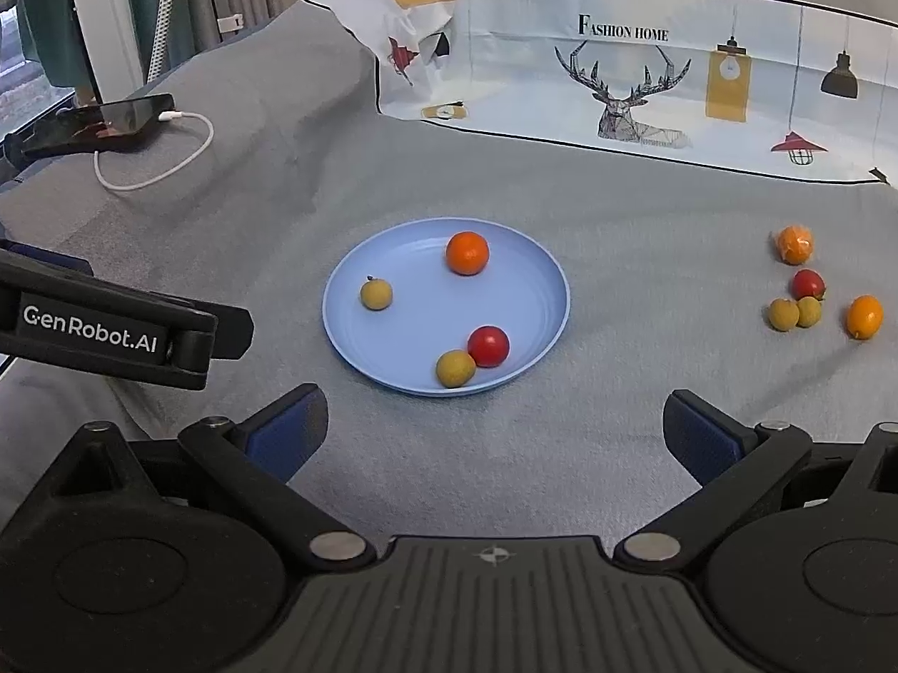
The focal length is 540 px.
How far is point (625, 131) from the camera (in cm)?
67.3
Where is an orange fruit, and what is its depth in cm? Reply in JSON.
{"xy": [467, 252], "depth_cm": 46.0}
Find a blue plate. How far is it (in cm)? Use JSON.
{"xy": [519, 294], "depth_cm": 44.6}
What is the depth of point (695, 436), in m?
0.111
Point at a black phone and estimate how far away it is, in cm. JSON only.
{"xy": [126, 123], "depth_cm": 36.5}
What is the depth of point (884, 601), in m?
0.038
